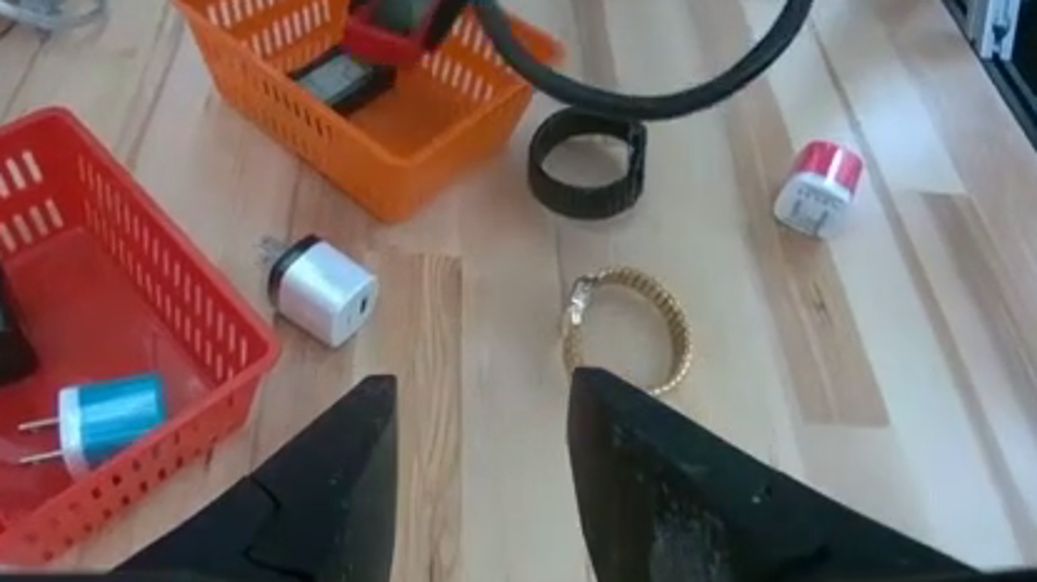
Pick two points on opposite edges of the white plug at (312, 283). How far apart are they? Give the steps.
Real span ~ 3.4 cm
Edges: (289, 319), (336, 248)
Apparent span = sqrt((336 - 289)**2 + (319 - 248)**2) = 85 px
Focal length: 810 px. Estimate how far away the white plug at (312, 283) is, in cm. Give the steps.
Distance from the camera = focal length * real span / apparent span = 810 * 3.4 / 85 = 32.4 cm
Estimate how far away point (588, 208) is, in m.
0.371
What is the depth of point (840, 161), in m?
0.380
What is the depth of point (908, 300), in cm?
36.9
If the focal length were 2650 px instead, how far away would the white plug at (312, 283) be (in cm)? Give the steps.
Distance from the camera = focal length * real span / apparent span = 2650 * 3.4 / 85 = 106.0 cm
